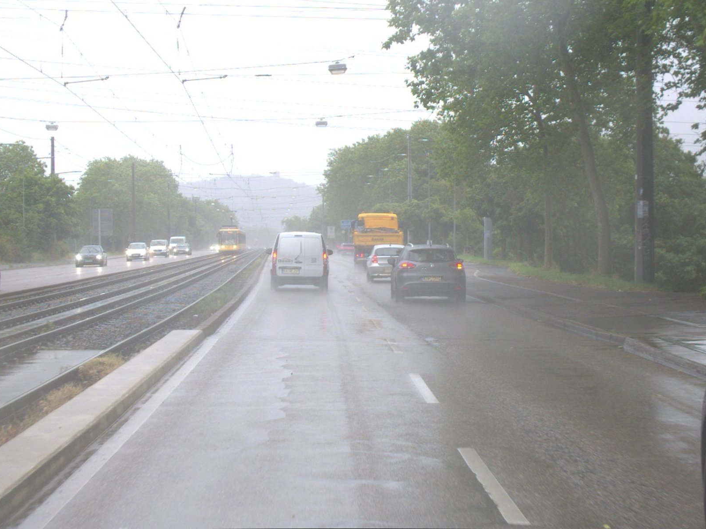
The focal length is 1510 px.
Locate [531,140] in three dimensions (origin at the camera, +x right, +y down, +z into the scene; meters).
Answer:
(6.63, -4.58, 56.33)

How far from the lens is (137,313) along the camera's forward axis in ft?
109

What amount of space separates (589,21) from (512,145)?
32.9ft

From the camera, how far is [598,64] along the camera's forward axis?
43.3 m

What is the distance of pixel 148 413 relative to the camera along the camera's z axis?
13274 millimetres

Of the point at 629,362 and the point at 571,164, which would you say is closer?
the point at 629,362

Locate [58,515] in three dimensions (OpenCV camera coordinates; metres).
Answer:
(-1.64, 1.39, 8.39)

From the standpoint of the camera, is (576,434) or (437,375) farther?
(437,375)

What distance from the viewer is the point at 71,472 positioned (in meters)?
9.78

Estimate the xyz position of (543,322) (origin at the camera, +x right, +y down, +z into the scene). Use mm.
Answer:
(3599, 1076, 28537)

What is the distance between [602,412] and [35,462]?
5.82 meters

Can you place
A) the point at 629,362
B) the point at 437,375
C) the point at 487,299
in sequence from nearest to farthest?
the point at 437,375
the point at 629,362
the point at 487,299

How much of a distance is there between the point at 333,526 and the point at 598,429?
4.64 m

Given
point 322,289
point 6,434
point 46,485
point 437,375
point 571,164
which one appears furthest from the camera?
point 571,164

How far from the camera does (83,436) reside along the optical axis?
1081 cm

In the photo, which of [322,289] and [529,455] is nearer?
[529,455]

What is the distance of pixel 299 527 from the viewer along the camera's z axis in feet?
26.6

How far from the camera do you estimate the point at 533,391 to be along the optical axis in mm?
15448

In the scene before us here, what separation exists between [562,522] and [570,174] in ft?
165

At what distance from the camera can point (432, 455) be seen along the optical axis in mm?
10710

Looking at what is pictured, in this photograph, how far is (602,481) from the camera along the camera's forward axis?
968 cm

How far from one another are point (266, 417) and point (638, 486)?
4.27m

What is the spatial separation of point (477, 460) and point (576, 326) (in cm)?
1605
